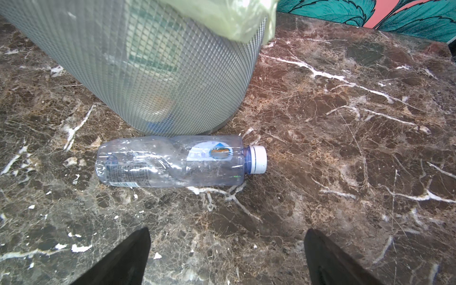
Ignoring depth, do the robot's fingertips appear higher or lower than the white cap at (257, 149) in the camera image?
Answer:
lower
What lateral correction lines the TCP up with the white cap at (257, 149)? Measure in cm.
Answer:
right: 3.8
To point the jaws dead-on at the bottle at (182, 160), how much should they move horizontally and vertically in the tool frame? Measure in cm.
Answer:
left: 4.2, then up: 0.1
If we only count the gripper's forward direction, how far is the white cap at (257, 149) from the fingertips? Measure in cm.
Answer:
10.0
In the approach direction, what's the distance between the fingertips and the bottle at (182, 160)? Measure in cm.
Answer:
8.1
